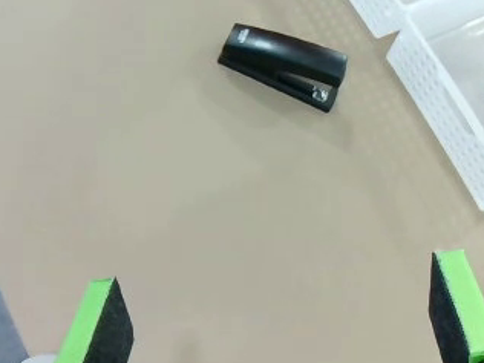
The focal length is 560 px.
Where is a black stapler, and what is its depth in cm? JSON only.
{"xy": [302, 69], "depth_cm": 49.6}
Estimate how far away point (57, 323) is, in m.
0.414
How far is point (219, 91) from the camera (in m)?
0.523
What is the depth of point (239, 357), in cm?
42.8
